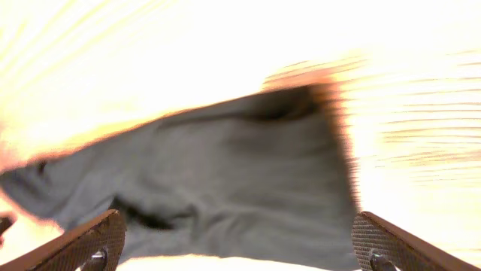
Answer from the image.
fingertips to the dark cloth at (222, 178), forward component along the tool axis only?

14.2 cm

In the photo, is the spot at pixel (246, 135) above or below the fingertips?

above

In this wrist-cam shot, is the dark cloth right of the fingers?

no

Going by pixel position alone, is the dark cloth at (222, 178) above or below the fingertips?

above

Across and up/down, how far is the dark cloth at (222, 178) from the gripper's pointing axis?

left 1.7 cm, down 7.7 cm

